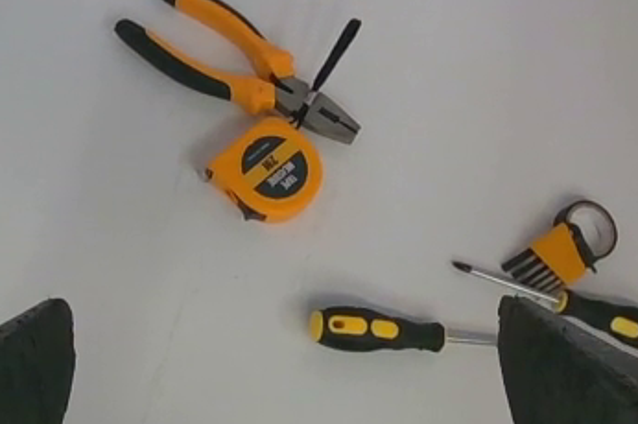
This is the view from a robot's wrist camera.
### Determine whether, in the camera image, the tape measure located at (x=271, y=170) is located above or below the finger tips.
above

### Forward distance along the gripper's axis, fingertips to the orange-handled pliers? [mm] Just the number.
275

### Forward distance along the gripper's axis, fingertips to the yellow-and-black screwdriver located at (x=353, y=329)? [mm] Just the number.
135

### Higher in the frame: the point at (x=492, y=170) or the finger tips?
the point at (x=492, y=170)

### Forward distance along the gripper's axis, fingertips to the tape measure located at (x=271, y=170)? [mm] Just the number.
219

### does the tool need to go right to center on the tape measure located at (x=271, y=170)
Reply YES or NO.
NO

